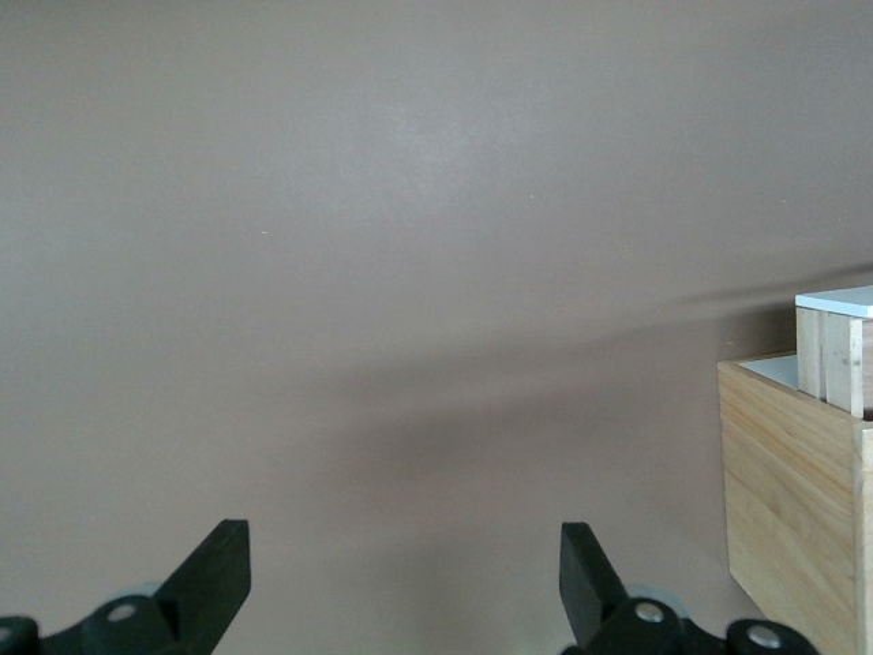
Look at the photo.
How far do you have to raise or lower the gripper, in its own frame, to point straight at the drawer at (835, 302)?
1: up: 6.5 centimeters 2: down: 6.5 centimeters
1
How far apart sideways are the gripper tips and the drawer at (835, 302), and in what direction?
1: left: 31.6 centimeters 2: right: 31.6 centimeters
2
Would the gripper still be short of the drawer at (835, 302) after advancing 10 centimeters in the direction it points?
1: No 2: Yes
2
